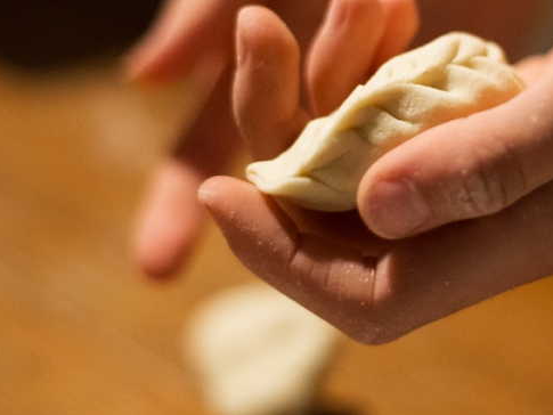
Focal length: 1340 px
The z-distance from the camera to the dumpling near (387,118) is 12 inches.
